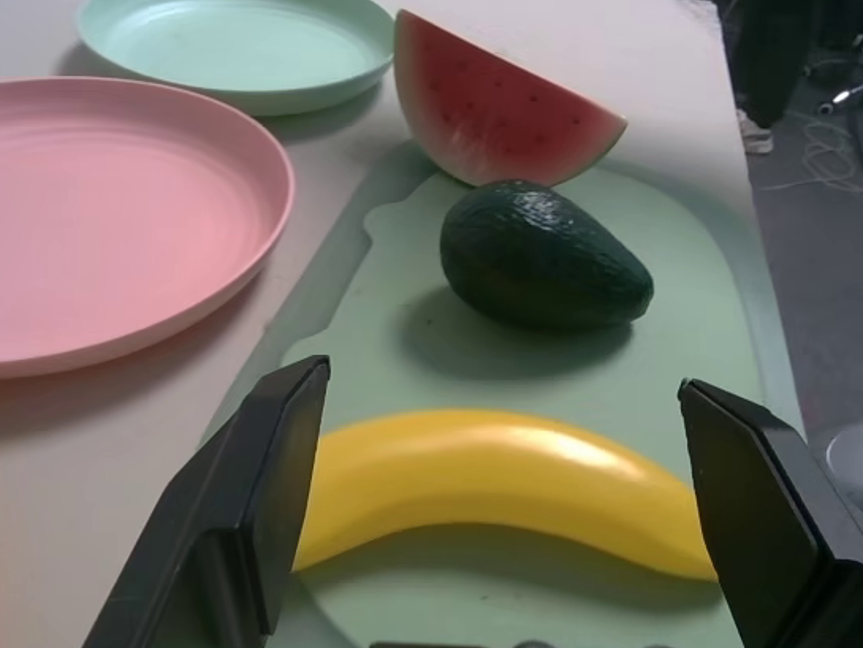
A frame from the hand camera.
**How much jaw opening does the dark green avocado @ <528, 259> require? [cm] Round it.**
5 centimeters

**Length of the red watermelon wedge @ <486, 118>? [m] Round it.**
0.12 meters

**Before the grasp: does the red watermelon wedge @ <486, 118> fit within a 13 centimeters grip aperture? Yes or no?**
yes

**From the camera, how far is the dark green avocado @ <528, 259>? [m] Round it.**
0.24 meters

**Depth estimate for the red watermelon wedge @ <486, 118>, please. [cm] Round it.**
32 centimeters

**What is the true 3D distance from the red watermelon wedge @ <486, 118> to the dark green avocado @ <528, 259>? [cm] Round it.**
12 centimeters

